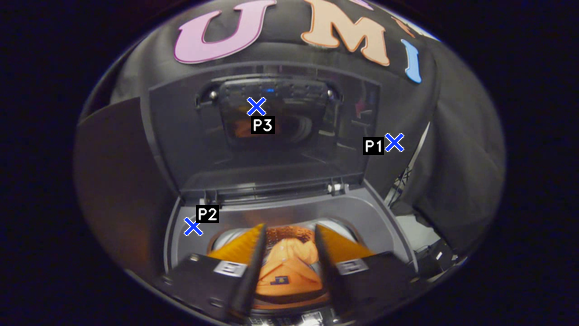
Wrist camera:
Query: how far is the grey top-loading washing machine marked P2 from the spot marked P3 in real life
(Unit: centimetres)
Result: roughly 22.7 cm
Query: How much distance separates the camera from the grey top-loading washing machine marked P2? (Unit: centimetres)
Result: roughly 17.9 cm
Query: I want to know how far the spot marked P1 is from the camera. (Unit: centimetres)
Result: roughly 53.4 cm
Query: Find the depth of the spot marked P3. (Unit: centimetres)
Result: roughly 16.7 cm
